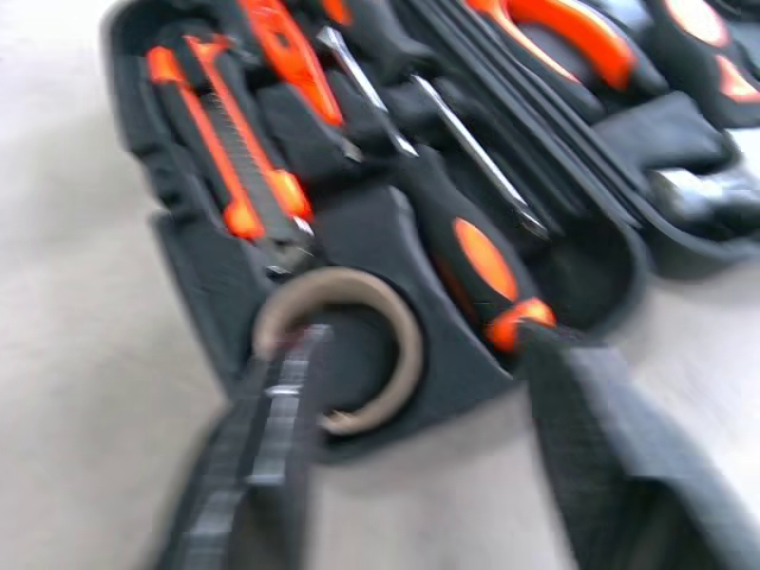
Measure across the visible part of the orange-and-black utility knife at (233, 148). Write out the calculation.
True span: about 2.9 cm
Endpoints: (200, 165), (265, 132)
Span in pixels = sqrt((265 - 200)^2 + (165 - 132)^2) = 73 px
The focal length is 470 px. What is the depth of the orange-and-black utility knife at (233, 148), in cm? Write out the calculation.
Depth = focal length * true span / span in pixels = 470 * 2.9 / 73 = 18.7 cm
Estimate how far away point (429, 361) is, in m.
0.140
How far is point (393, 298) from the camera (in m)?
0.146
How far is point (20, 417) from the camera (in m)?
0.155
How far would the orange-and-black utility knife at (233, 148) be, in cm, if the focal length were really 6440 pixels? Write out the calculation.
Depth = focal length * true span / span in pixels = 6440 * 2.9 / 73 = 255.8 cm
